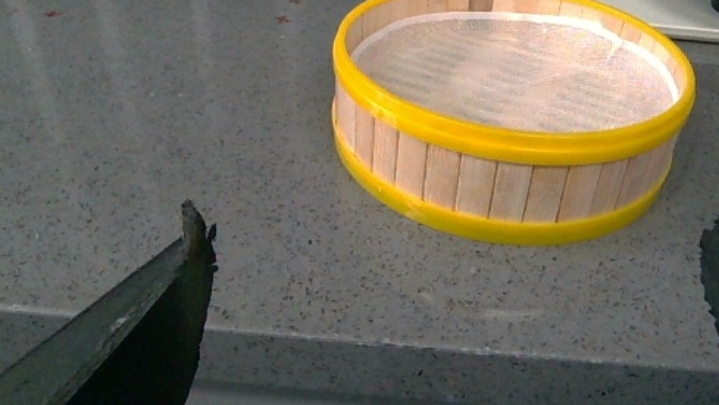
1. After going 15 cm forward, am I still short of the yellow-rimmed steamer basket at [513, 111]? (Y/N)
Y
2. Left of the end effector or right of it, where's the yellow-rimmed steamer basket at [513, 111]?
Right
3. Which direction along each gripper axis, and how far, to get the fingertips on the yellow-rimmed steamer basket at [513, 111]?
Right 6.2 cm; down 10.4 cm; forward 24.3 cm
